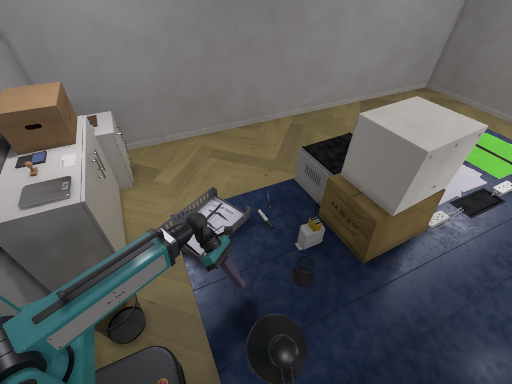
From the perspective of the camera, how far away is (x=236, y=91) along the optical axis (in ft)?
10.290

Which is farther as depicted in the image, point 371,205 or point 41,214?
point 41,214

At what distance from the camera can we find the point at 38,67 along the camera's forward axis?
222.9 centimetres

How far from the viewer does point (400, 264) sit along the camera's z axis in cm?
112.2

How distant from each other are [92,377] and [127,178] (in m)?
2.057

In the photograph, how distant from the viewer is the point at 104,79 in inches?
97.92

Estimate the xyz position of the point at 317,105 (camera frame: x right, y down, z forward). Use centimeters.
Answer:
(89.6, -126.0, 379.7)

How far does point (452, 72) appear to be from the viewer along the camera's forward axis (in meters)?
4.157

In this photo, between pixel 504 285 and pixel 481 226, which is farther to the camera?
pixel 481 226

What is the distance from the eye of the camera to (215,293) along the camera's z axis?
101.4 centimetres

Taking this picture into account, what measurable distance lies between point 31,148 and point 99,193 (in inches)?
18.29

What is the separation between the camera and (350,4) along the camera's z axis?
3.059m

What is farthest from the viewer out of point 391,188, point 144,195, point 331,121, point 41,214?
point 331,121

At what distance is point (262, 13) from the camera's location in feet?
8.904

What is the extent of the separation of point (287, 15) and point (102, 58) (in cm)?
193.2

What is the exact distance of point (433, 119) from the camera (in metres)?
0.943

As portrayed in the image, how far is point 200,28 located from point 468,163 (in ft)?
8.333

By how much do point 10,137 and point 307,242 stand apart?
175.1 centimetres

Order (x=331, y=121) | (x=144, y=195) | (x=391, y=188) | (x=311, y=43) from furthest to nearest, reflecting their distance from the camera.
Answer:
(x=331, y=121) → (x=311, y=43) → (x=144, y=195) → (x=391, y=188)

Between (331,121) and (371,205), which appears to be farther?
(331,121)

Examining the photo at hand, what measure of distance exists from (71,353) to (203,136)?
282.8cm

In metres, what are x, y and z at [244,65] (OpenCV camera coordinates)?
(-0.131, -1.445, 2.978)

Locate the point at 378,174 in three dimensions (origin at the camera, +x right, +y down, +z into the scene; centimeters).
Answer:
(46.2, -6.6, 98.3)
